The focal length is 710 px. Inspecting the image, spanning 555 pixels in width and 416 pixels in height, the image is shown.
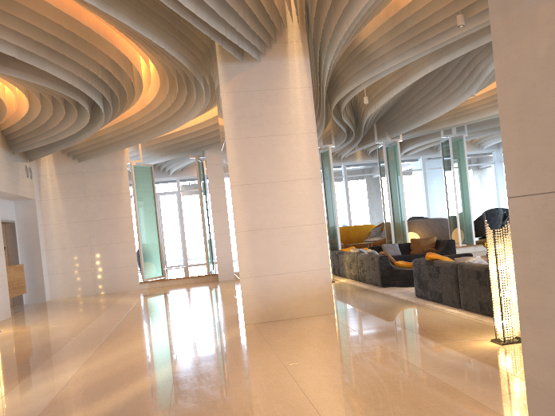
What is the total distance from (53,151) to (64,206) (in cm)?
262

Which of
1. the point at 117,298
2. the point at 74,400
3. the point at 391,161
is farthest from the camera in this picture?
the point at 391,161

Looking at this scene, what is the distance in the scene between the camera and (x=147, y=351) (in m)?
8.12

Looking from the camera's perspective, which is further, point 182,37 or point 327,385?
point 182,37

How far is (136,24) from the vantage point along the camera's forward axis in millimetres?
7763

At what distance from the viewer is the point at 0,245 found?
47.6 ft

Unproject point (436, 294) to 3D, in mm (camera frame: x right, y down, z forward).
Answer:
(2145, 1167, 9399)

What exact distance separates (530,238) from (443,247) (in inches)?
613

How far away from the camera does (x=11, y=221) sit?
17.6 metres

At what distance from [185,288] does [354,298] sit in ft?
23.5

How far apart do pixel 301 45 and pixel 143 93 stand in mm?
4942

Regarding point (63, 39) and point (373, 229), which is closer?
point (63, 39)

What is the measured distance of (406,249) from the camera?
16.8 meters

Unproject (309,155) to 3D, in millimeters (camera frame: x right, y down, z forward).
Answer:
(445, -712, 9691)

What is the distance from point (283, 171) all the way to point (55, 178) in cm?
1097

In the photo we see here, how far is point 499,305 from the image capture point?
20.5ft

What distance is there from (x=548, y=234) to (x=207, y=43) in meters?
9.16

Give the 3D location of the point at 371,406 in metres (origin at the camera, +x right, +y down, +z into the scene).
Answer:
(0.63, 1.32, 4.63)

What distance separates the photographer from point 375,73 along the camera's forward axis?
11172mm

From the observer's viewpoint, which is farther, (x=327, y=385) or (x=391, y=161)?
(x=391, y=161)

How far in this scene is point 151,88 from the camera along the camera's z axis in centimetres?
1362

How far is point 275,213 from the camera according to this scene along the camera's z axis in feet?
31.5

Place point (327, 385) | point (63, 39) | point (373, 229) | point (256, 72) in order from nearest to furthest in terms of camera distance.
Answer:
1. point (327, 385)
2. point (63, 39)
3. point (256, 72)
4. point (373, 229)
